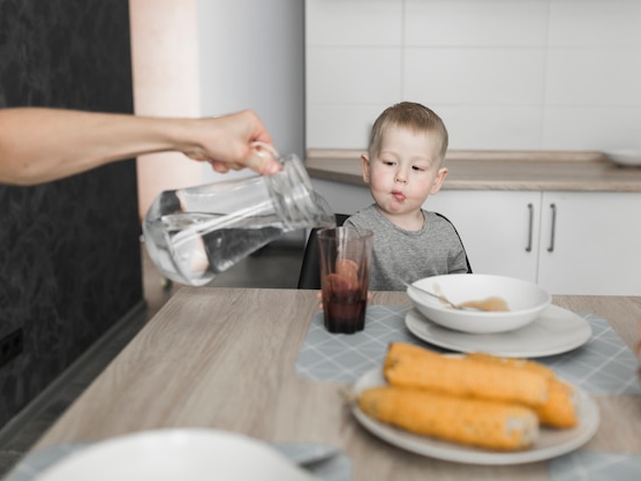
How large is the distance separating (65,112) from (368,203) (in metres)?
1.55

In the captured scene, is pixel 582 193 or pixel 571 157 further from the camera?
pixel 571 157

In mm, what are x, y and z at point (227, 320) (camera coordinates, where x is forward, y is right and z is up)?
(1147, -145, -124)

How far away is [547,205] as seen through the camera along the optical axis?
232 cm

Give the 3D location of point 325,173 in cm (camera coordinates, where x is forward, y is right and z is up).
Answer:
(258, 2, 24)

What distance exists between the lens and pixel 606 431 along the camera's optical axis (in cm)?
78

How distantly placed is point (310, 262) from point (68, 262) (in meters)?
1.42

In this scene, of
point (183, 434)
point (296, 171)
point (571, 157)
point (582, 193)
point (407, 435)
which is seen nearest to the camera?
point (183, 434)

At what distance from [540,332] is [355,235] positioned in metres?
0.30

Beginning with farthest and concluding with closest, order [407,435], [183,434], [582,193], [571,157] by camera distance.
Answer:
[571,157] > [582,193] > [407,435] > [183,434]

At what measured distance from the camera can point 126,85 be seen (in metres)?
3.26

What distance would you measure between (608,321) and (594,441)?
436 mm

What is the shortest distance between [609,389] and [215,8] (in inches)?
114

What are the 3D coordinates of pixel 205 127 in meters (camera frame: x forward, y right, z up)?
(1.04, -0.16, 0.16)

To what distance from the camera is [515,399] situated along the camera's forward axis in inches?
28.0

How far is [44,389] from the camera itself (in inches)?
99.0

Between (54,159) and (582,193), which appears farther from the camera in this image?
(582,193)

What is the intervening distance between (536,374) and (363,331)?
40cm

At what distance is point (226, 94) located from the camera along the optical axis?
3.45m

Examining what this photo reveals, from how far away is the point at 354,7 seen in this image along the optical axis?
2.78 metres

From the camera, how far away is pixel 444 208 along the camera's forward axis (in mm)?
2352

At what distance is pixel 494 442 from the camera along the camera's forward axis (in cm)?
68

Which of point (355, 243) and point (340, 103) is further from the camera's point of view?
point (340, 103)
